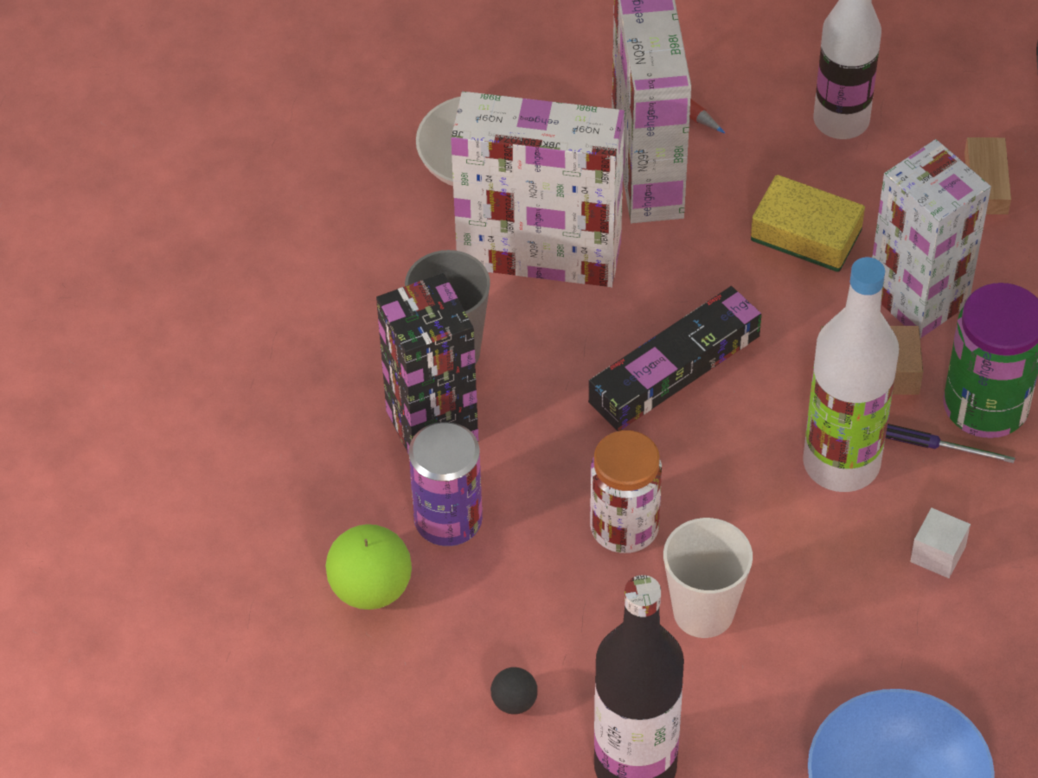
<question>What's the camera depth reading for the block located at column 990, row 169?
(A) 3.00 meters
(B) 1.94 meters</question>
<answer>A</answer>
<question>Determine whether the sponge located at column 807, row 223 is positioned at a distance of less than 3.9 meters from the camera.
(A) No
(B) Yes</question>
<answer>B</answer>
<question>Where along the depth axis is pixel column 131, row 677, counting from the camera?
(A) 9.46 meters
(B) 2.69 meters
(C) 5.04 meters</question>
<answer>B</answer>
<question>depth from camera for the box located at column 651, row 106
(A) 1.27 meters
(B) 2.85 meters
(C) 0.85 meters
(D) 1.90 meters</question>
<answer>B</answer>
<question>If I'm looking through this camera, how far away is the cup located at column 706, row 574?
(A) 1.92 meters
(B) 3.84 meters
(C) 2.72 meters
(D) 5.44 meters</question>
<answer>C</answer>
